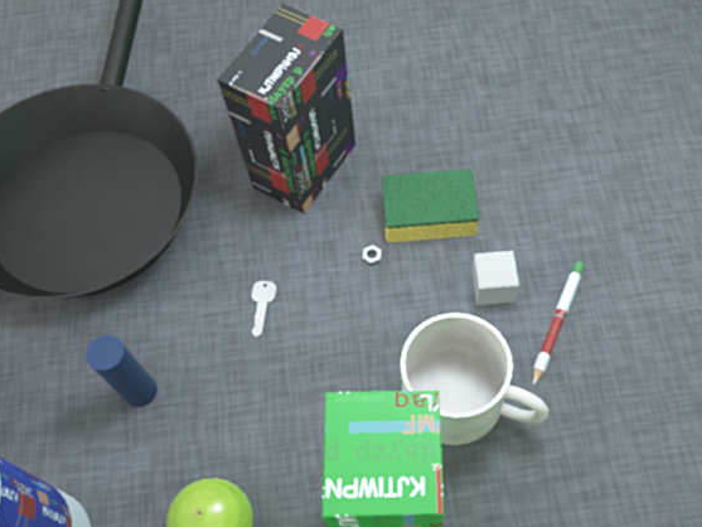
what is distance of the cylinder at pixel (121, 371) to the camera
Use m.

approximately 0.632 m

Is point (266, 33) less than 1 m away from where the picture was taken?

yes

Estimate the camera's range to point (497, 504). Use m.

approximately 0.632 m

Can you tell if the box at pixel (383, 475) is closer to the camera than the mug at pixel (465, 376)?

yes

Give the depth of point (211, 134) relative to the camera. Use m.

approximately 0.835 m

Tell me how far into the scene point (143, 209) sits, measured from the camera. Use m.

approximately 0.791 m

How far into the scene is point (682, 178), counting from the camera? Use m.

approximately 0.767 m

